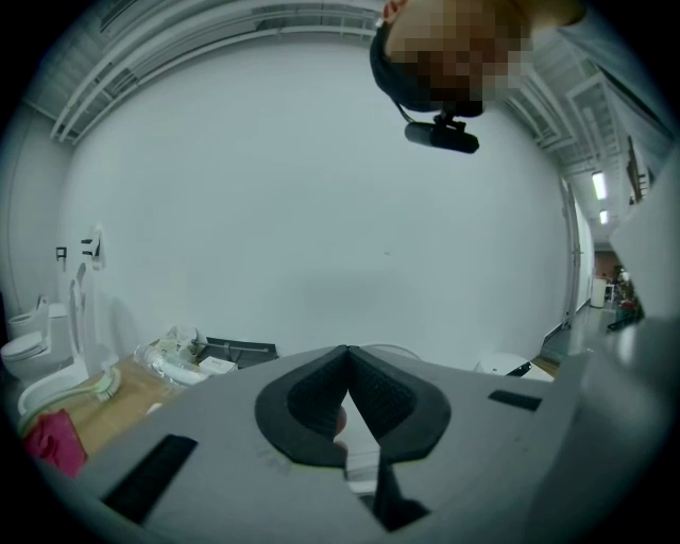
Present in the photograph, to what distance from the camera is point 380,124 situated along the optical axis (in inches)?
21.23

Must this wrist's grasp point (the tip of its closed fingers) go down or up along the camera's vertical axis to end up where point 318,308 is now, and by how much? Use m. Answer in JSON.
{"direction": "down", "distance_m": 0.075}

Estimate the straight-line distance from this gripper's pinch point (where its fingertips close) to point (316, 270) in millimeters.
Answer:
433

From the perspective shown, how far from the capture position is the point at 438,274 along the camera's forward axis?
0.587 m

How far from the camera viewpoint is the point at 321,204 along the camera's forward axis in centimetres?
52.3

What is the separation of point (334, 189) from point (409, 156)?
0.366 meters

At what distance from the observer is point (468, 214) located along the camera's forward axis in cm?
59.9

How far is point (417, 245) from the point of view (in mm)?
571

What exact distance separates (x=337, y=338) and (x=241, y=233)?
499 millimetres

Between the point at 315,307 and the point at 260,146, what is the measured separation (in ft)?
2.116

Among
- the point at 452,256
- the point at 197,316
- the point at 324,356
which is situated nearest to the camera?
the point at 324,356

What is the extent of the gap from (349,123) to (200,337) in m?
1.049

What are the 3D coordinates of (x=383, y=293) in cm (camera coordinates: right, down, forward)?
(14.9, 8.1, 56.1)

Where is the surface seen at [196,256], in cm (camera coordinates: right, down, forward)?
(-53.7, -5.4, 47.2)

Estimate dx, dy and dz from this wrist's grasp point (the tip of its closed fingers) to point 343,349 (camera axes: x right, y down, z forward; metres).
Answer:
(-0.007, -0.001, -0.008)

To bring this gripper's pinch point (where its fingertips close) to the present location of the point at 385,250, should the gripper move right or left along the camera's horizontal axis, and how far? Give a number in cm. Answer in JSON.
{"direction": "right", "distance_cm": 14.7}

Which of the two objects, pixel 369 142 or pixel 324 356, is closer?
pixel 324 356

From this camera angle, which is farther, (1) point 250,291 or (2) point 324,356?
(1) point 250,291

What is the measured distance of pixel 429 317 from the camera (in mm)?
591

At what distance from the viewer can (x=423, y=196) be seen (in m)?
0.568

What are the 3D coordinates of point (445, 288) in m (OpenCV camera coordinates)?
(0.431, 0.072, 0.595)

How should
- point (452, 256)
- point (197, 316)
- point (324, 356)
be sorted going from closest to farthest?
point (324, 356) < point (197, 316) < point (452, 256)

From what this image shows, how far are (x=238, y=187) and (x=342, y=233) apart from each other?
0.417m

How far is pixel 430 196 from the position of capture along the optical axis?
0.573 meters

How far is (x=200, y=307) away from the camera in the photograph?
1.580ft

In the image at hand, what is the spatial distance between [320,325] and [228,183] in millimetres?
620

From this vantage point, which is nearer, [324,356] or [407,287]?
[324,356]
